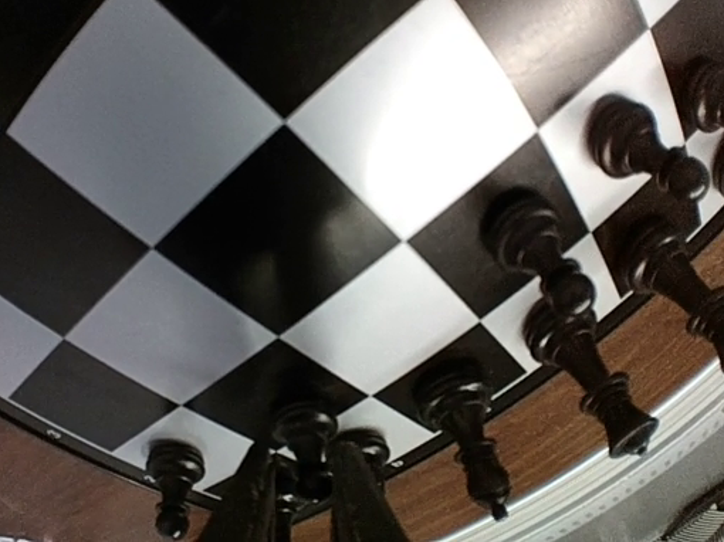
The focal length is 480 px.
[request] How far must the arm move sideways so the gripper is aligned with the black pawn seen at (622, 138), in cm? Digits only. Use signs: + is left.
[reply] -5.7
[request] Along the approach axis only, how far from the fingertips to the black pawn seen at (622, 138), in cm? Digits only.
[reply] 1.0
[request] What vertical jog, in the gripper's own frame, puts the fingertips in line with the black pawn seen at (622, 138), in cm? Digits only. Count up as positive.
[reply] 6.9
